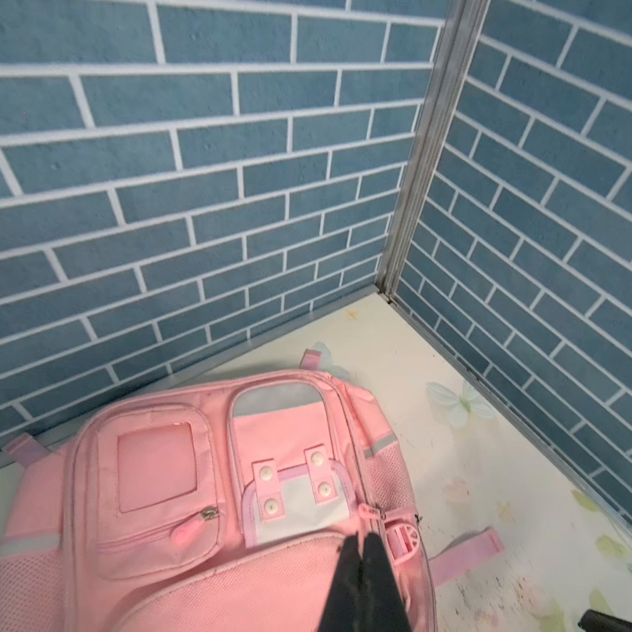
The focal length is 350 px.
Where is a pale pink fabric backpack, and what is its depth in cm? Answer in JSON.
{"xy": [181, 523], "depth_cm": 33.9}
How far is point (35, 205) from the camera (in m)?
0.281
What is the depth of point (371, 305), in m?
0.673
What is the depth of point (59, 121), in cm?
25.9
